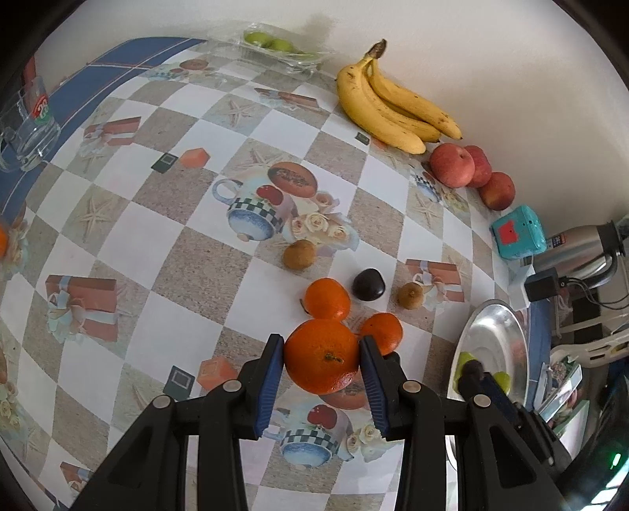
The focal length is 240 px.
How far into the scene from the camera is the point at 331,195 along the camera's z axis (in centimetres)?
23.6

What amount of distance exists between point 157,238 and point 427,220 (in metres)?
0.295

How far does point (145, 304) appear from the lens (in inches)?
5.90

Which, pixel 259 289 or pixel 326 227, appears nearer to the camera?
pixel 259 289

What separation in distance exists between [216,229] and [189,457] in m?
0.189

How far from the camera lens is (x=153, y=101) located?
18.7 cm

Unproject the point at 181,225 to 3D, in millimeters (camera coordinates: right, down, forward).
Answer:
(-115, -43, 176)

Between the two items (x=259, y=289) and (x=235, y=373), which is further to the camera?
(x=259, y=289)

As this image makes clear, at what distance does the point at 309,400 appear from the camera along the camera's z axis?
17.5 centimetres

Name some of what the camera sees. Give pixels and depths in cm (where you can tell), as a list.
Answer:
- steel flask [578,252]
- teal box [518,232]: 29.7 cm
- glass mug [28,130]
- dark plum [368,284]: 20.2 cm

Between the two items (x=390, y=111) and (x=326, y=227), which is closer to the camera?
(x=326, y=227)

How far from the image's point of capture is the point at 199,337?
0.525 feet

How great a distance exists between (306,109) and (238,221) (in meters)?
0.195

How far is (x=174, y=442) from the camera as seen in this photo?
0.054 metres

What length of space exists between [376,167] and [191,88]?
0.884 ft

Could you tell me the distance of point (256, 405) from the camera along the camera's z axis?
0.072m

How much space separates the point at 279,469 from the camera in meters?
0.148

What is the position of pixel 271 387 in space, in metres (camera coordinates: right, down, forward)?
(-0.019, 0.044, 0.089)
